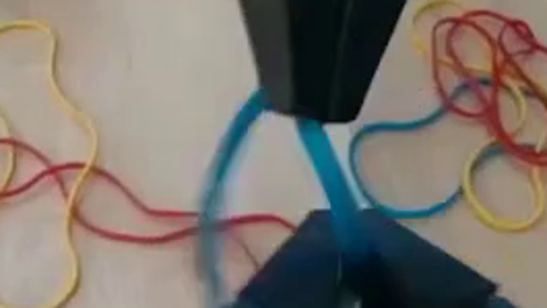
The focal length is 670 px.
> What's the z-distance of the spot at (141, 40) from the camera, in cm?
32.2 cm
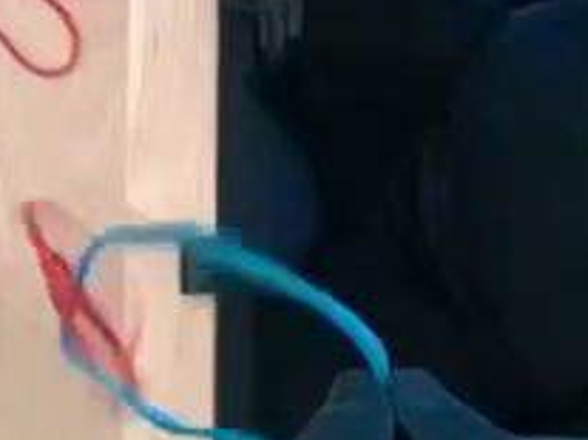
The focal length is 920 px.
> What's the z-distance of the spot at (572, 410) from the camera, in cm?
83.0 cm
